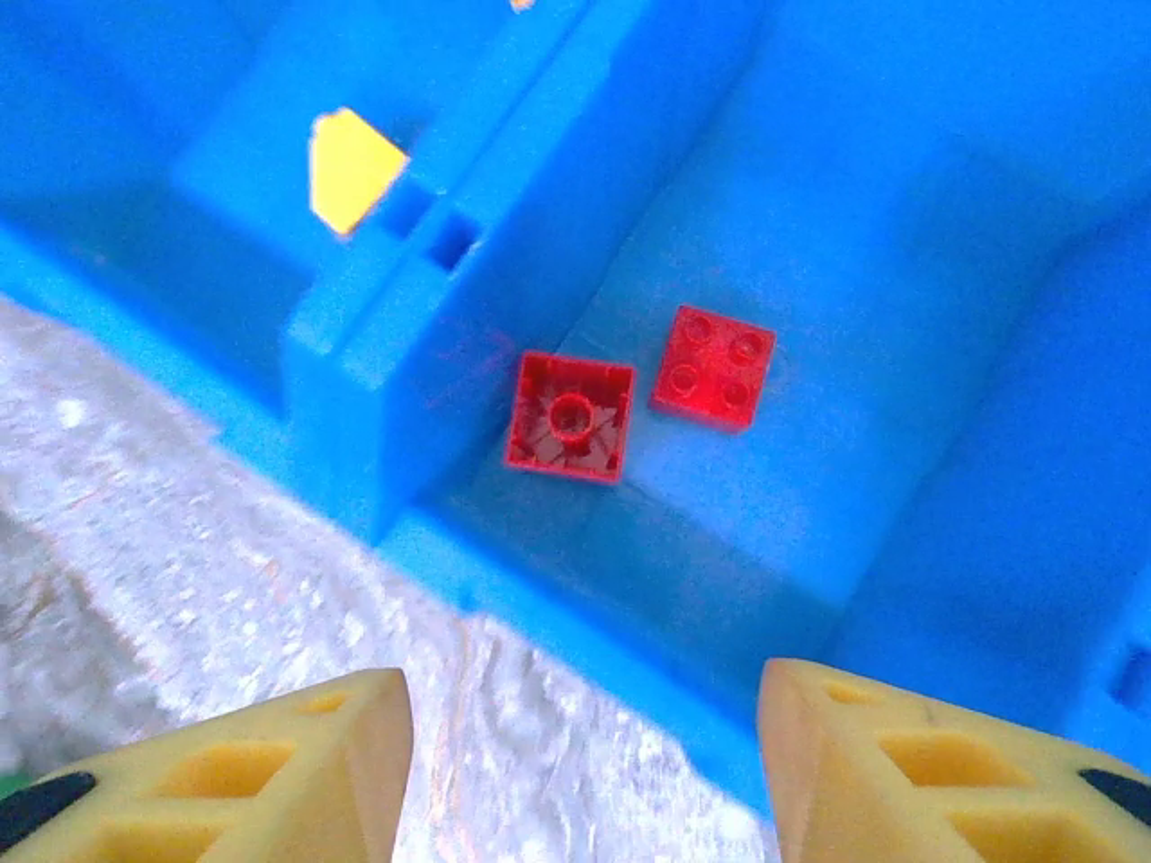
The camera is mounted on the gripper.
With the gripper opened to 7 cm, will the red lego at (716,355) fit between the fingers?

Yes.

